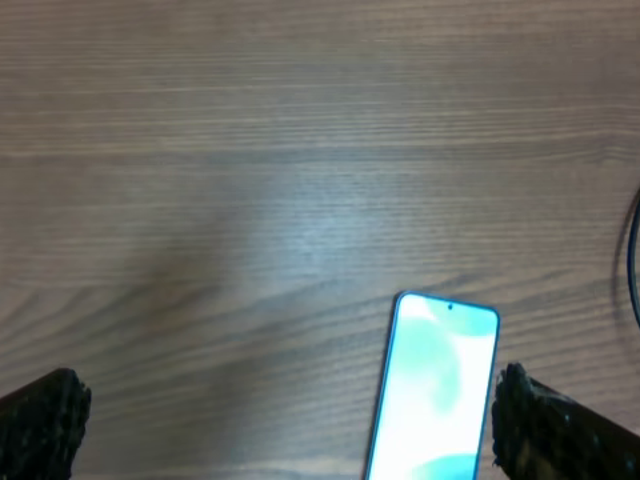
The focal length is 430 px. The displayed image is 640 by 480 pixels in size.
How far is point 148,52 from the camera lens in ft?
0.973

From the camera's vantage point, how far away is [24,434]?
0.239 feet

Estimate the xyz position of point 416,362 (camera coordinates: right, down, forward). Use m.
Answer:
(0.066, 0.084, 0.301)

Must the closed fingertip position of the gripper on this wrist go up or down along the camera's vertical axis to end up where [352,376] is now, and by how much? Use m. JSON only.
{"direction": "down", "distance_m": 0.061}

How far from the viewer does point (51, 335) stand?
274mm

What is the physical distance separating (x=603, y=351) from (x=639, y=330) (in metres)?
0.034

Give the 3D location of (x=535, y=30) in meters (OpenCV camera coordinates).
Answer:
(0.166, -0.163, 0.342)

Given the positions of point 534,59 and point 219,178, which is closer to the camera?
point 219,178

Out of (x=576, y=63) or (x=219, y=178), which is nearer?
(x=219, y=178)

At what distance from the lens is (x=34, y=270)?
0.275 m

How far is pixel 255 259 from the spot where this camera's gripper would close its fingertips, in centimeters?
20.7

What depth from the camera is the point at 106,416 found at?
0.276 meters

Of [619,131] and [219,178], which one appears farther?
[619,131]

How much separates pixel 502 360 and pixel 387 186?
15.1 cm

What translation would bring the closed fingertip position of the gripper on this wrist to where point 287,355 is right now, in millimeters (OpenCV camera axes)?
(-17, 45, 201)

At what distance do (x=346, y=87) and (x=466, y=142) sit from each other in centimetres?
9.8

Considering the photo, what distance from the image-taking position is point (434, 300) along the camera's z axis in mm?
305

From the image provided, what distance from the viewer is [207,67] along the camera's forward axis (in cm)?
30.2

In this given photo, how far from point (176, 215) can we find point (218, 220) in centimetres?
2.8

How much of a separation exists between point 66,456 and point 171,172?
23.2cm

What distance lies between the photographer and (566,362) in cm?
32.7

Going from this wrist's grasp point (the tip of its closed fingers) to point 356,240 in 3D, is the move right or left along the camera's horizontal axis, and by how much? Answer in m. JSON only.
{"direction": "right", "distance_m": 0.032}

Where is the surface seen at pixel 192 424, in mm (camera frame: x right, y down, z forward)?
(-85, 123, 284)

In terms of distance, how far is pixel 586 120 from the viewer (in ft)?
1.126
